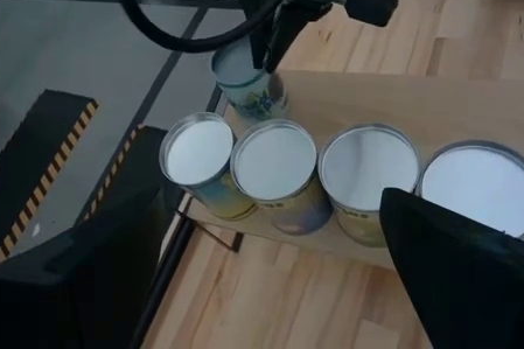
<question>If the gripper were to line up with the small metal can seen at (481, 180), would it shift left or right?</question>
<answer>right</answer>
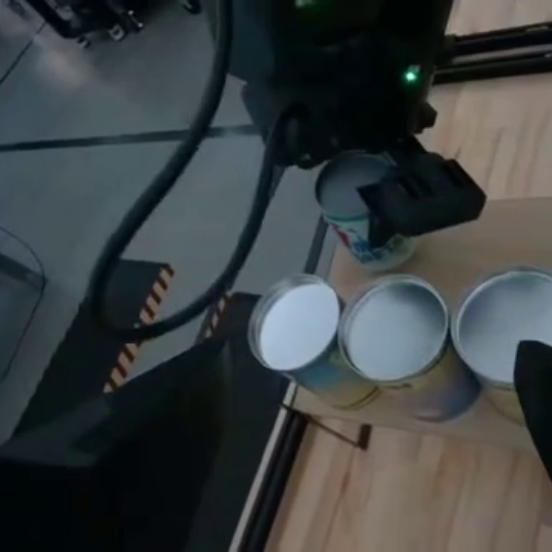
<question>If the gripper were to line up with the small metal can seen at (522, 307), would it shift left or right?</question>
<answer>right</answer>
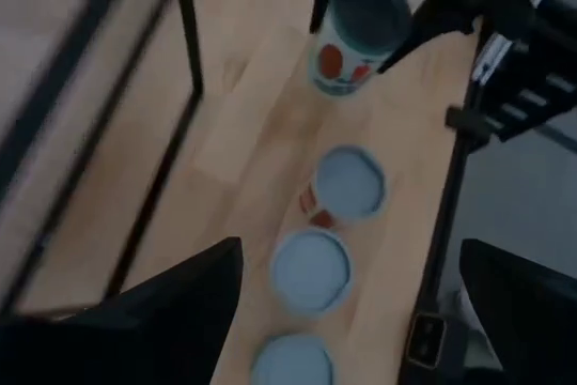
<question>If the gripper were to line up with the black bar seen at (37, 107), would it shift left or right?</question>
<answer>left</answer>
